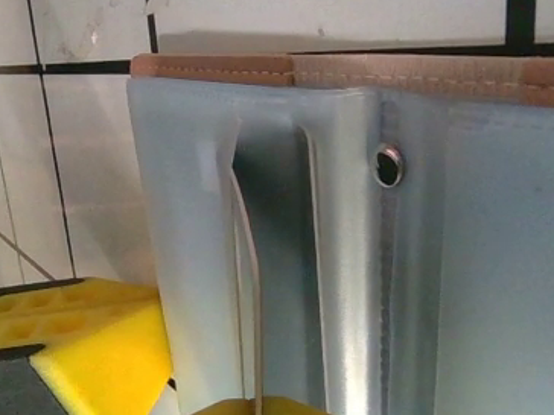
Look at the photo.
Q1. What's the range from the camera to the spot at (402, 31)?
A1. 3.5 inches.

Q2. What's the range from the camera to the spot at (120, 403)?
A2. 5.7 inches.

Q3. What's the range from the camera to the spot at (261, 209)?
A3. 4.3 inches.

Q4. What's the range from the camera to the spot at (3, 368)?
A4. 5.2 inches.

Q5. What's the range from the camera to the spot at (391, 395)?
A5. 4.0 inches.

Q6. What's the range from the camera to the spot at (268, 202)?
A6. 4.3 inches.

